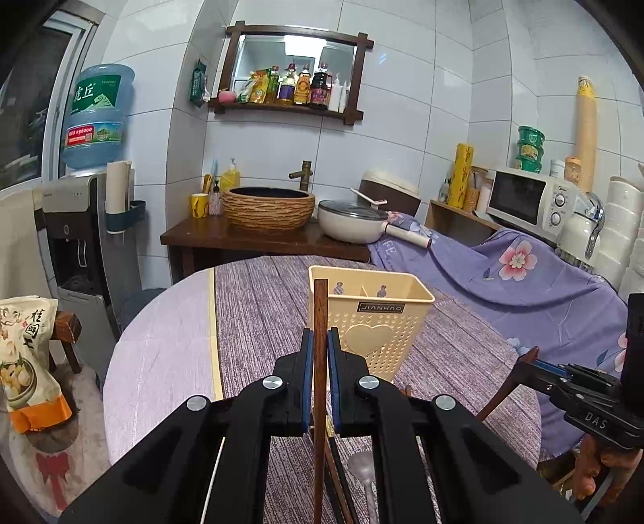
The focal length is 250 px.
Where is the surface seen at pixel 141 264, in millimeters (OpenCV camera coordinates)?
(-775, -30, 861)

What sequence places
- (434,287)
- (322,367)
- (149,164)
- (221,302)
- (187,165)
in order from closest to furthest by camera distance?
(322,367)
(221,302)
(434,287)
(149,164)
(187,165)

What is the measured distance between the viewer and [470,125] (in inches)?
43.83

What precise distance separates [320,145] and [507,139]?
994mm

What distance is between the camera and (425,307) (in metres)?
0.261

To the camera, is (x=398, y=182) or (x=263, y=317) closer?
(x=263, y=317)

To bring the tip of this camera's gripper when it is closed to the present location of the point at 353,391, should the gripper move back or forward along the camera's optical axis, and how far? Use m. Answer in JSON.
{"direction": "back", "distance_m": 0.054}

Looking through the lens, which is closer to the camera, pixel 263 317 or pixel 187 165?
pixel 263 317

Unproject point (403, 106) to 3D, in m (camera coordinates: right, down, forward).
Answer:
(0.448, -0.896, 1.077)

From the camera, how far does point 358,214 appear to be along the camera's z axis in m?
0.861

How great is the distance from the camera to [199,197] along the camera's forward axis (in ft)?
3.261

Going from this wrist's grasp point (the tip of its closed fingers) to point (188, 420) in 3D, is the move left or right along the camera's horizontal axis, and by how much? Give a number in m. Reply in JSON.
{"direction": "left", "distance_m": 0.040}

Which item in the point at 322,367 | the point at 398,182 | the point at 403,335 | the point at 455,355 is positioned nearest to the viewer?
the point at 322,367

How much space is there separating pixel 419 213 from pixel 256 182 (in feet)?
3.068

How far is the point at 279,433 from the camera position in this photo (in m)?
0.066

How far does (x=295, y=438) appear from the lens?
0.236 meters

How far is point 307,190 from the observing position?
1151 mm

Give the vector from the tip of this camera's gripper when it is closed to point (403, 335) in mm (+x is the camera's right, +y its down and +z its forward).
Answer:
(99, 42, 148)

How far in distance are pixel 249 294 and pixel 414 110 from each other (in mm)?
1291

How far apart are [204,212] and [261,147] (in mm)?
428

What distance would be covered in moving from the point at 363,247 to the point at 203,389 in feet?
2.489

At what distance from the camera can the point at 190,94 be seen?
0.711m

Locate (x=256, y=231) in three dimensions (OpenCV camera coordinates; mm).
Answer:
(-240, -146, 889)

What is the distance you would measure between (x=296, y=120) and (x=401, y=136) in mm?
569

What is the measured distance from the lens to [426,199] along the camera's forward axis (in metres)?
1.318

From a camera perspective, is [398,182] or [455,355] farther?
[398,182]

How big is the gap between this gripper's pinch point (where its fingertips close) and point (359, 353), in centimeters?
17.1
